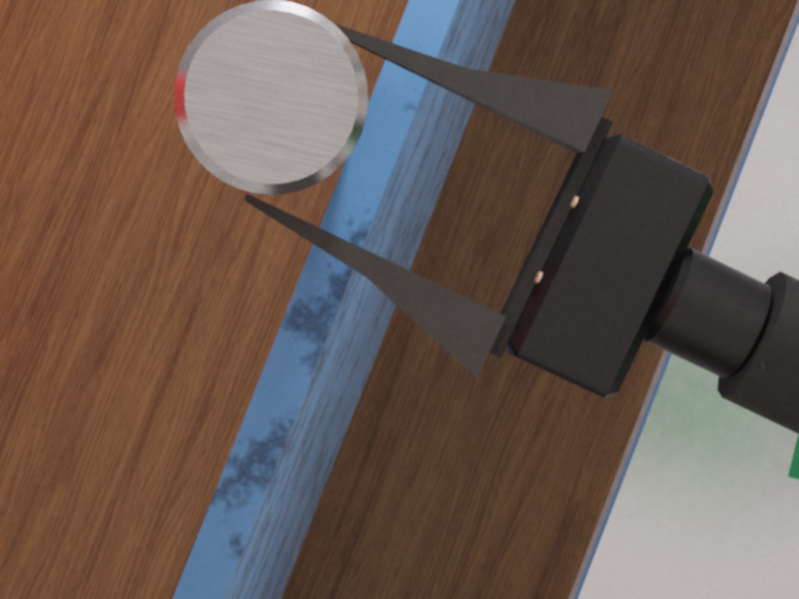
farther item, the spot at pixel 559,518 vs the spot at pixel 314,230 ... The spot at pixel 559,518.
farther item, the spot at pixel 628,83 vs the spot at pixel 253,174 ... The spot at pixel 628,83.
farther item, the spot at pixel 512,338 vs the spot at pixel 52,409 ... The spot at pixel 52,409.
farther item, the can at 271,97 vs the spot at pixel 277,199 ... The spot at pixel 277,199.
est. distance the spot at pixel 52,409 to the can at 271,97 ... 1.11 meters.
